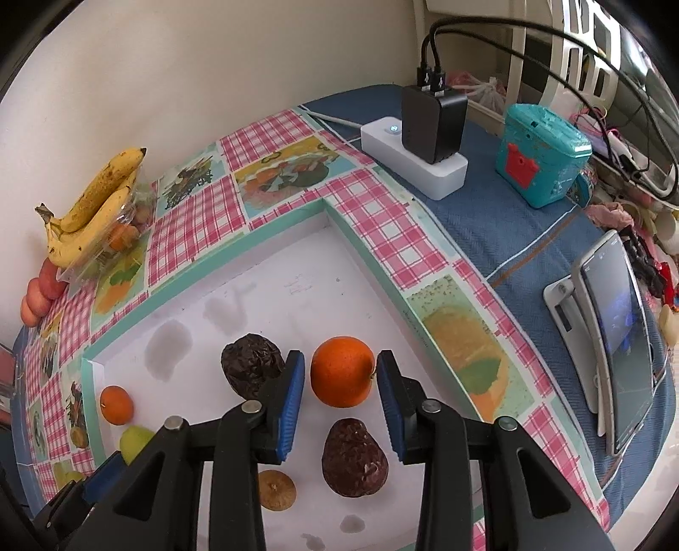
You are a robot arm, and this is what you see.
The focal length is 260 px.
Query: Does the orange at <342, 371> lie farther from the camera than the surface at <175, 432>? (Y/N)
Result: Y
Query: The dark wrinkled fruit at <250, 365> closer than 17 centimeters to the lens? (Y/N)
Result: Y
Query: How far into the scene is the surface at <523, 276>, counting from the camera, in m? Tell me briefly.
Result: The surface at <523, 276> is at a depth of 0.167 meters.
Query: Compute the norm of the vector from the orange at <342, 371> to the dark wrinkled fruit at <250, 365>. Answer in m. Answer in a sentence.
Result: A string stretched from the orange at <342, 371> to the dark wrinkled fruit at <250, 365> would measure 0.053 meters.
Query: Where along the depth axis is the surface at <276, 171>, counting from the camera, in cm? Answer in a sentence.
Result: The distance between the lens and the surface at <276, 171> is 26.0 centimeters.
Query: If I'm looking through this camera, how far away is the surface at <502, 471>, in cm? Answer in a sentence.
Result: The surface at <502, 471> appears at a camera distance of 4.5 centimeters.
